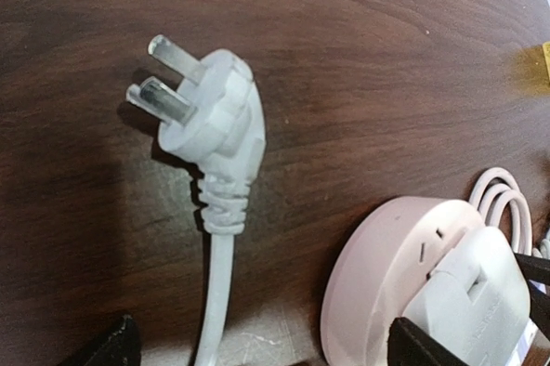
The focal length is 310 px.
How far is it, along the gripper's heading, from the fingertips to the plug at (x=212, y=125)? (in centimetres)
1.2 centimetres
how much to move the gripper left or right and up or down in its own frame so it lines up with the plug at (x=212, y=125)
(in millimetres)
left by 13 millimetres, then up by 66 millimetres
